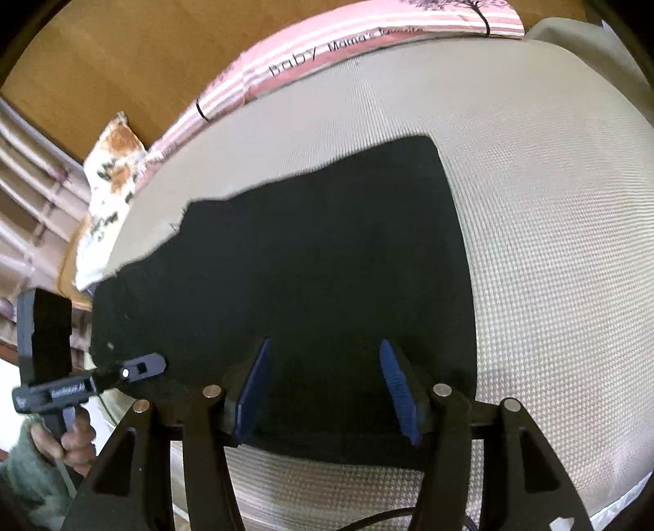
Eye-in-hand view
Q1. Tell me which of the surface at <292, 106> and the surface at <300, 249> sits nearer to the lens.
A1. The surface at <300, 249>

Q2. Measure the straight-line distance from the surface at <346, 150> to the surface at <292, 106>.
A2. 17.3 centimeters

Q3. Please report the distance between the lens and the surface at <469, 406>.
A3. 6.1 centimeters

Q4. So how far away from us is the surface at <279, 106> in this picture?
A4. 32.3 centimeters

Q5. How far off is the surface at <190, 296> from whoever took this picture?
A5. 20.7 centimeters

